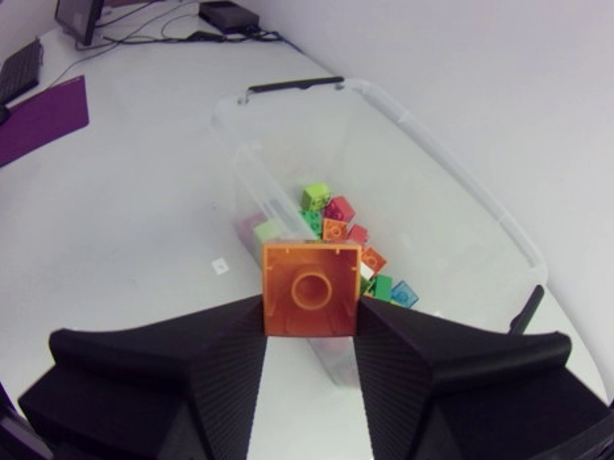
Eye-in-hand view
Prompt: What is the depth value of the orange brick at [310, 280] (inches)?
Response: ~3.7 inches.

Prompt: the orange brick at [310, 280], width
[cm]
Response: ~3.1 centimeters.

